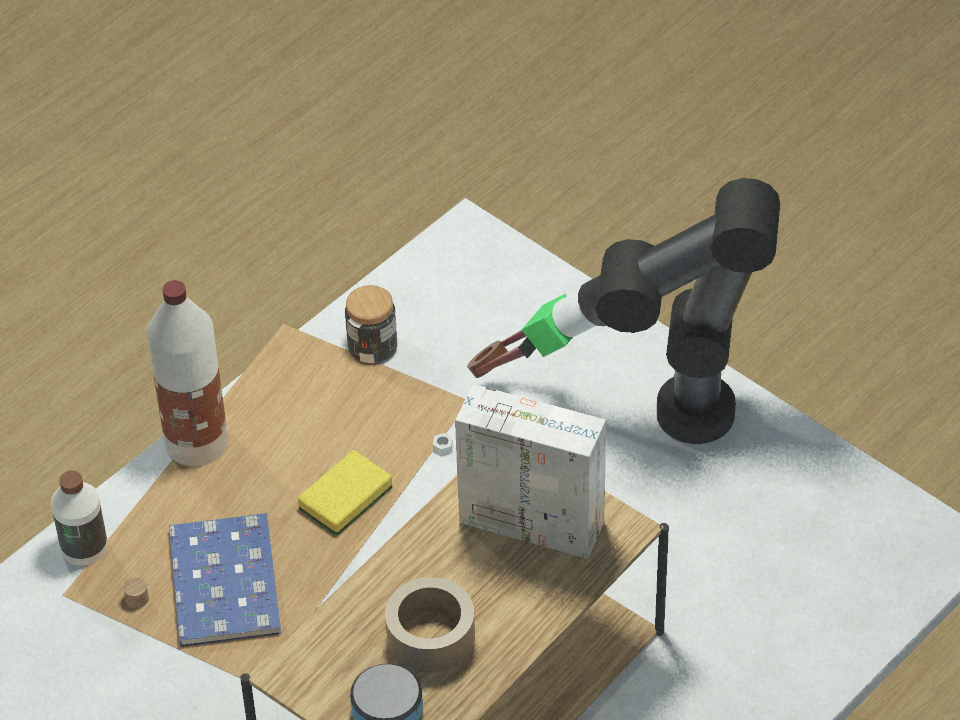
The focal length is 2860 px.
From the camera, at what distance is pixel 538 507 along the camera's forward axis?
3489mm

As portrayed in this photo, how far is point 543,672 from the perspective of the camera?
3678 mm

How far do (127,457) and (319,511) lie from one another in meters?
1.39

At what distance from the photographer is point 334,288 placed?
5.43 meters

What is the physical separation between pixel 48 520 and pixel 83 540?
1315 mm

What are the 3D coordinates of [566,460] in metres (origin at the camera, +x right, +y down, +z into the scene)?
(0.103, 0.120, 3.402)

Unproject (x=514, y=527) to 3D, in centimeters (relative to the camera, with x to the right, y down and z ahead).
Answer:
(4.3, 20.7, 353.7)

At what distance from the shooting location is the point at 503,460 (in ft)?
11.31

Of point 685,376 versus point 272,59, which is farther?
point 272,59

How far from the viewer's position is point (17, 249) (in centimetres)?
551.7

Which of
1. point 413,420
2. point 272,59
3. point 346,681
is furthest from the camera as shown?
point 272,59

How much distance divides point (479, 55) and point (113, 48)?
2.481 ft

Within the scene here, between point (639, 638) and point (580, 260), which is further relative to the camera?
point (580, 260)

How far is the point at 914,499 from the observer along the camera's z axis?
3865mm

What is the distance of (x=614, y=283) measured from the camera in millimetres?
3679

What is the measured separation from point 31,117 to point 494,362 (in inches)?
84.80

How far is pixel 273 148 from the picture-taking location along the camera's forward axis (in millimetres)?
5687
